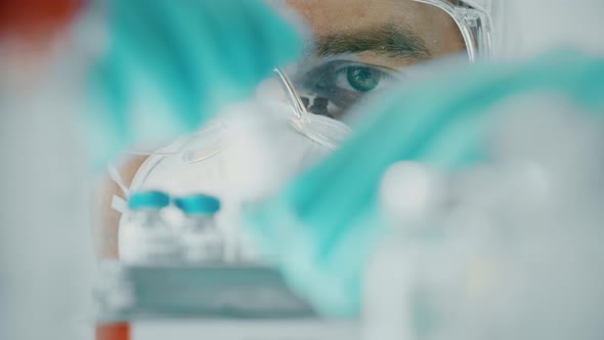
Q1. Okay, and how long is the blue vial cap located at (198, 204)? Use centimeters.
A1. About 2.0 cm.

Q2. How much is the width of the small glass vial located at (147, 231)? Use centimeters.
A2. About 2.3 cm.

